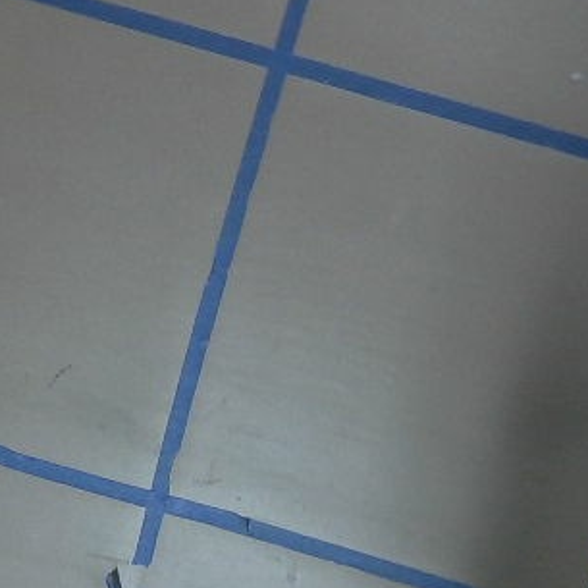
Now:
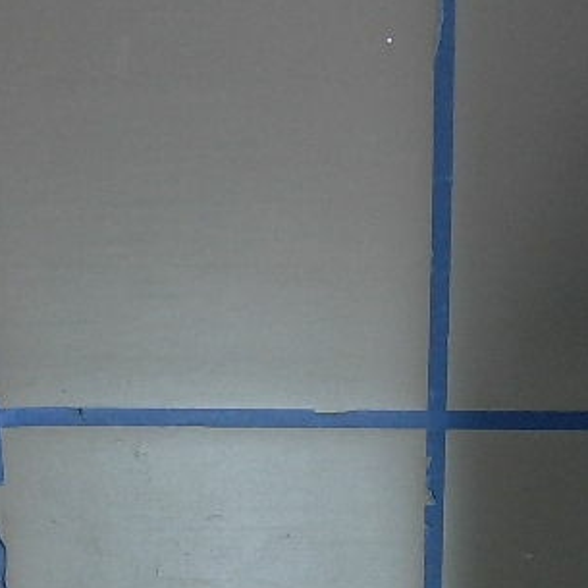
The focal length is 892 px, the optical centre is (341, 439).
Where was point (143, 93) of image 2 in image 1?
[408, 253]
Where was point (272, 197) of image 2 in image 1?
[498, 383]
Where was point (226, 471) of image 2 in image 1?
out of view
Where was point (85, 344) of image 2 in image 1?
[274, 461]
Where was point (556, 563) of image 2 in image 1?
out of view
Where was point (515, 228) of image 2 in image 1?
out of view
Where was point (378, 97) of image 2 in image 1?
out of view
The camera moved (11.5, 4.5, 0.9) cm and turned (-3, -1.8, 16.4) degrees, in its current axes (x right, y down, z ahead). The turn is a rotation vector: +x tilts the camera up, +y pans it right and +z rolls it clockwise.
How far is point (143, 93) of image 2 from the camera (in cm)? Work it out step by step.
In image 1: (408, 253)
Lens distortion: small
Corrected for the turn = (408, 253) rotated by (3, 1.8, -16.4) degrees = (374, 188)
Shift in x = 374 − 143 = 231 px
Pixels from centre = 374 − 341 = 33 px
Depth = (focal length × move right − pixels from centre × move ahead) / shift = (892 × 11.5 − 33 × 0.9) / 231 = (10258 − 29.7) / 231 = 10228.3 / 231 = 44.3 cm
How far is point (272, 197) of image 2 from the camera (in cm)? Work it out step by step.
In image 1: (498, 383)
Lens distortion: small
Corrected for the turn = (498, 383) rotated by (3, 1.8, -16.4) degrees = (499, 289)
Shift in x = 499 − 272 = 227 px
Pixels from centre = 499 − 341 = 158 px
Depth = (focal length × move right − pixels from centre × move ahead) / shift = (892 × 11.5 − 158 × 0.9) / 227 = (10258 − 142.2) / 227 = 10115.8 / 227 = 44.6 cm
